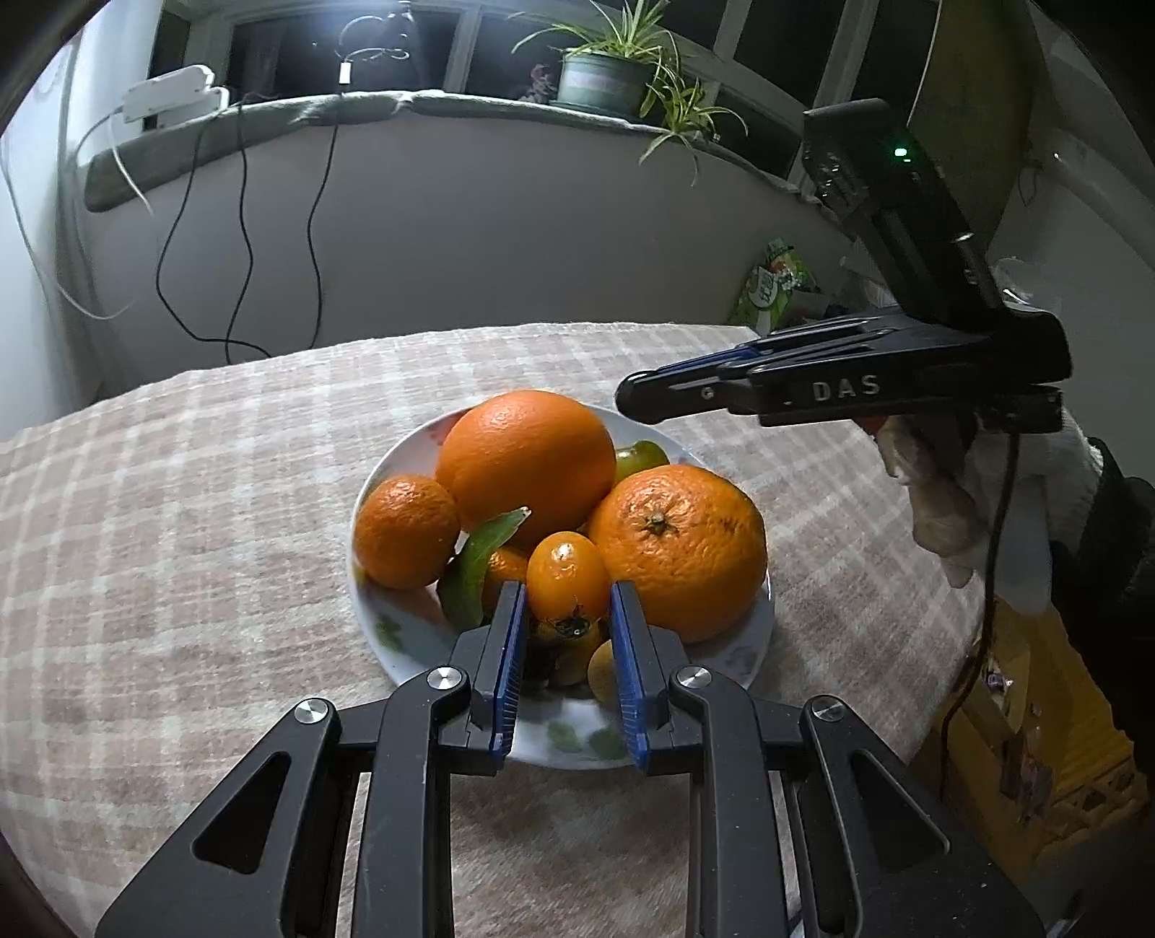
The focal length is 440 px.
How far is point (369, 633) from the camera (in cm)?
12.6
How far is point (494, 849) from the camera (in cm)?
11.1
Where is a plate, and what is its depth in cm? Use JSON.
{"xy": [563, 727], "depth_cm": 12.8}
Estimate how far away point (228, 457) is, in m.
0.20
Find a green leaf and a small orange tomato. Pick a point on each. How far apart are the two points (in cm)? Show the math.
Green leaf: at (459, 587), depth ~ 13.8 cm
Small orange tomato: at (567, 581), depth ~ 11.4 cm
Difference in the image plane ~ 3.6 cm
Depth difference = 13.8 - 11.4 = 2.4 cm
Straight-line distance = sqrt(difference in the image plane**2 + depth difference**2) = sqrt(3.6**2 + 2.4**2) = 4.3 cm
